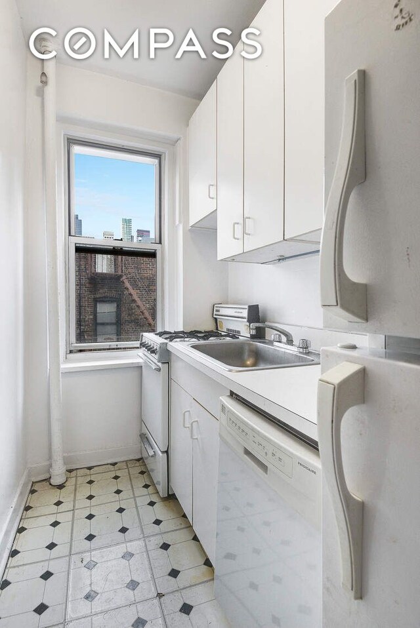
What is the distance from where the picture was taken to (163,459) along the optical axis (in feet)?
6.28

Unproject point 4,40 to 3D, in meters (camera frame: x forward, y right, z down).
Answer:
(1.58, -1.01, -1.35)

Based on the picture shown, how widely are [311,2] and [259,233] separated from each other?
82 centimetres

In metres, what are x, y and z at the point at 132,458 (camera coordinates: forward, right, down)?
(2.50, -0.60, 1.13)

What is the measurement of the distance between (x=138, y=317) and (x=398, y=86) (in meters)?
2.44

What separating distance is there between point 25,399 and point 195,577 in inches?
59.5

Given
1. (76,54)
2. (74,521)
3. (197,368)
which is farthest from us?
(76,54)

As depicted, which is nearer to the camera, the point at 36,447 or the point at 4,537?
the point at 4,537

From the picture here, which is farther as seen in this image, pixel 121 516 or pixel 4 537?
pixel 121 516

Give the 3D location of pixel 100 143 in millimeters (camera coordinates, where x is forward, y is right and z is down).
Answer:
(2537, -874, -1354)

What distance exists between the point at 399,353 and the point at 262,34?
1.62 m

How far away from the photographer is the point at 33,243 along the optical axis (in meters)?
2.15

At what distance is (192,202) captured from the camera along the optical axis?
241cm

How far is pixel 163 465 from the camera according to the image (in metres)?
1.91

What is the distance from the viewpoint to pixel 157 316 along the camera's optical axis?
2.76 metres

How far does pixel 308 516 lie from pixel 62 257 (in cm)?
228

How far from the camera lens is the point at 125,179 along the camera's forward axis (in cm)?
268

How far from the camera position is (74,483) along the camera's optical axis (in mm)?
2166

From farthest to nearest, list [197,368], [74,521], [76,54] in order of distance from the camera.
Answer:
[76,54] → [74,521] → [197,368]

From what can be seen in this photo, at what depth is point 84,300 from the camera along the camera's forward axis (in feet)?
8.23

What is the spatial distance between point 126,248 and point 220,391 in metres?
1.78

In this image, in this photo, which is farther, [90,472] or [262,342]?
[90,472]

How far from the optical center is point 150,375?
221 cm
